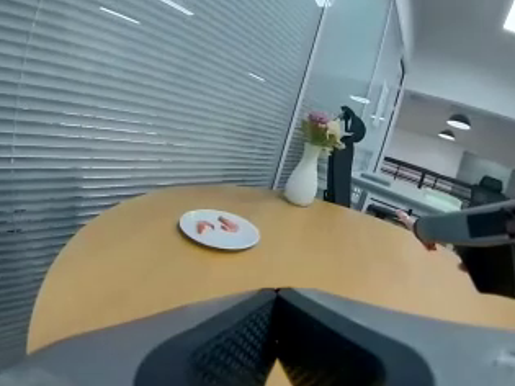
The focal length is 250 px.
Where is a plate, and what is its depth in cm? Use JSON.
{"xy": [219, 228], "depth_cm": 49.3}
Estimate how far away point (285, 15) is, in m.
0.80
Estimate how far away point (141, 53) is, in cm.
48.0
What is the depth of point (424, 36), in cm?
301.1
